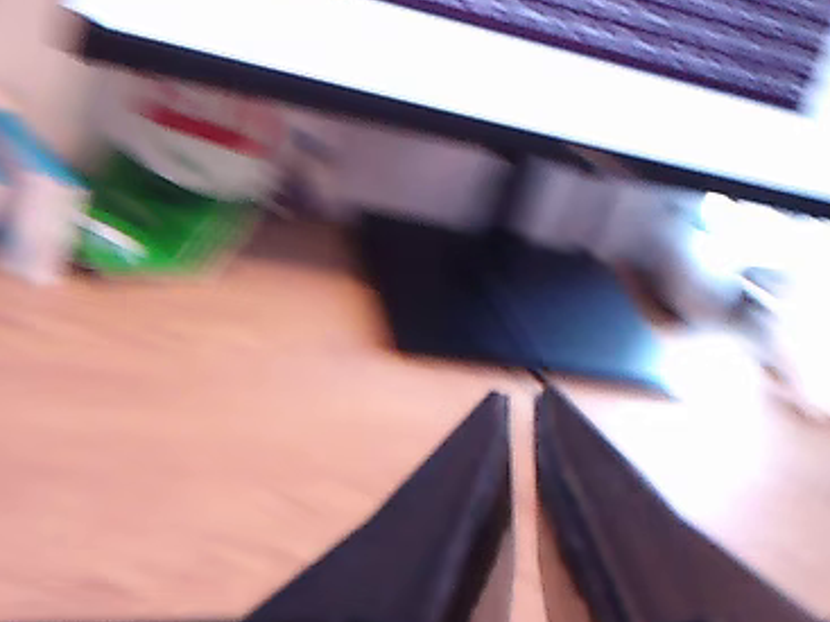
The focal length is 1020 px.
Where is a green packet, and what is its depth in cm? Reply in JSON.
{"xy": [145, 225], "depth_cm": 51.2}
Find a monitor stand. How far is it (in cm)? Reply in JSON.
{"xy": [487, 297], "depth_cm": 57.1}
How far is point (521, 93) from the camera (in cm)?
54.1
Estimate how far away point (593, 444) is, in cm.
11.3
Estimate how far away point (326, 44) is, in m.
0.497
